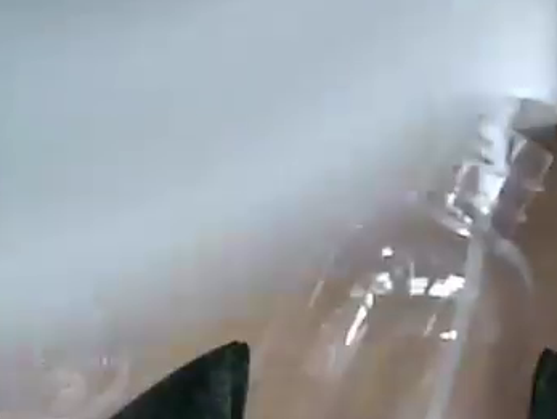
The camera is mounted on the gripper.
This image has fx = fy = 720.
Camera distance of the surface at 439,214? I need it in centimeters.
13.9 cm.
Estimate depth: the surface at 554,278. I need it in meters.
0.136 m.
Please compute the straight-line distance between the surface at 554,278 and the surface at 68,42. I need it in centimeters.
10.6 cm.
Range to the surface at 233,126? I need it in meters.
0.145 m.
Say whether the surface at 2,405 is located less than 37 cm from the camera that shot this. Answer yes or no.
Yes.
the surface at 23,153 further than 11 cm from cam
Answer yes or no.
Yes.
